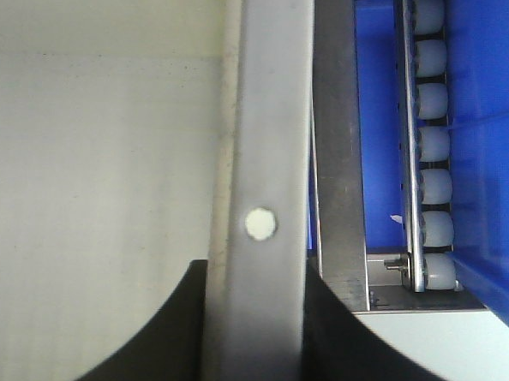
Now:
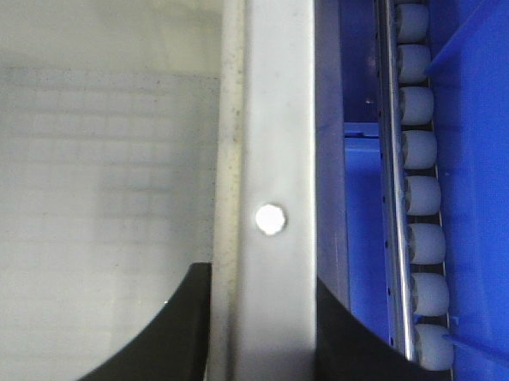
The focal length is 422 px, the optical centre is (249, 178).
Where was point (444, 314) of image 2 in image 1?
[444, 116]
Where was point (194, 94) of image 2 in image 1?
out of view
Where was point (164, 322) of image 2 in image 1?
on the gripper
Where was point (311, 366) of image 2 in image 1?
on the gripper
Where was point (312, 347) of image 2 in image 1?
on the gripper
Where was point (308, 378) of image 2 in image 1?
on the gripper
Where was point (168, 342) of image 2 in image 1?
on the gripper
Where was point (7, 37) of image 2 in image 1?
out of view
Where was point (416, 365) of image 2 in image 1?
on the gripper
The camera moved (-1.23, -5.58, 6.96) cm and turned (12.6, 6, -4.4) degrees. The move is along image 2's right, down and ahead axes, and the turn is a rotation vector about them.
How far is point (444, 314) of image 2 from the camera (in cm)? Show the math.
Same point in image 1: (444, 116)
Lens distortion: small
Corrected for the turn = (444, 116) rotated by (-12.6, -6, 4.4) degrees = (392, 223)
Parallax in y = 223 - 314 = -91 px
Pixels from centre = 223 - 178 = 45 px
Depth = (focal length * move down - pixels from centre * move ahead) / parallax = (422 * (-5.58) - 45 * 6.96) / (-91) = (-2354.76 - 313.2) / (-91) = -2667.96 / (-91) = 29.3 cm
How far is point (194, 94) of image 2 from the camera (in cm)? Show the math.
Same point in image 1: out of view, so can't triangulate
Depth by eye ≈ 29.3 cm
